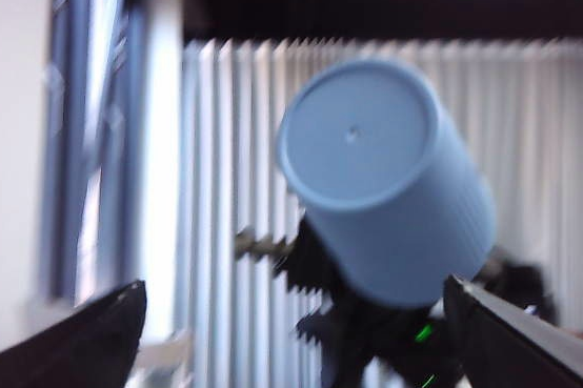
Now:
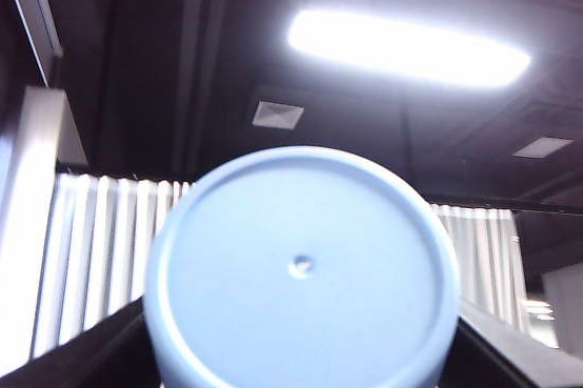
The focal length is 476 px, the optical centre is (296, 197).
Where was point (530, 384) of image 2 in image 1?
on the gripper
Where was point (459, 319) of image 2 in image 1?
moved
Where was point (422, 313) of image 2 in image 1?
moved
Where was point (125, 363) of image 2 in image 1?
on the gripper
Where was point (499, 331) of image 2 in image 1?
moved
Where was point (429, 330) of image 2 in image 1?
moved
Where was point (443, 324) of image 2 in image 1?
moved
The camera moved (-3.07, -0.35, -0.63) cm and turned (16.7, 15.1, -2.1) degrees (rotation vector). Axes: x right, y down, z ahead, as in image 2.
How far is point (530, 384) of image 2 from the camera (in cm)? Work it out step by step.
In image 1: it moves with the camera, so can't triangulate
Depth by eye ≈ 8.4 cm
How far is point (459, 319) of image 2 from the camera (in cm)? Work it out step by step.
In image 1: it moved, so can't triangulate
Depth by eye ≈ 10.6 cm
